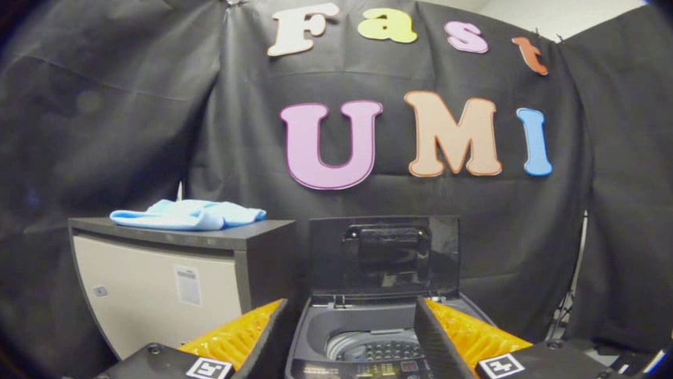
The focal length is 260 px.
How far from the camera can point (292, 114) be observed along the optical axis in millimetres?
759

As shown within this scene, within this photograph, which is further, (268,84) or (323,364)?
(268,84)

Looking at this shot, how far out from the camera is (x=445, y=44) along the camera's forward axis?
77.0 cm

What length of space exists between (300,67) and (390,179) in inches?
20.18

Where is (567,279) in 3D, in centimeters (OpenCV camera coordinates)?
(93.4, 41.3, 67.5)

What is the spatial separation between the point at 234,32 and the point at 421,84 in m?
0.723

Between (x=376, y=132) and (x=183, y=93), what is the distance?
594 mm

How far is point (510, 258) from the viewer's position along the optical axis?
0.699m

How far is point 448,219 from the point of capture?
0.531m

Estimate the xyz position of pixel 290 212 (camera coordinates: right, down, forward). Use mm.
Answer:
(-137, 75, 756)

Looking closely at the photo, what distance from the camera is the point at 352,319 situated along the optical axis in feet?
1.526

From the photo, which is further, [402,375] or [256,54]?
[256,54]

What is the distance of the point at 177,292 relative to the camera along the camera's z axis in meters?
0.229

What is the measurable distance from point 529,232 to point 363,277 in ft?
2.061

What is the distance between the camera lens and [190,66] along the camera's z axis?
2.049ft

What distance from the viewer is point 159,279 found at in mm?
230

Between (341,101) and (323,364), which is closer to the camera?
(323,364)

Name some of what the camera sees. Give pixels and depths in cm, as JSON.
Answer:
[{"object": "cabinet", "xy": [177, 277], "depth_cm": 23.0}]
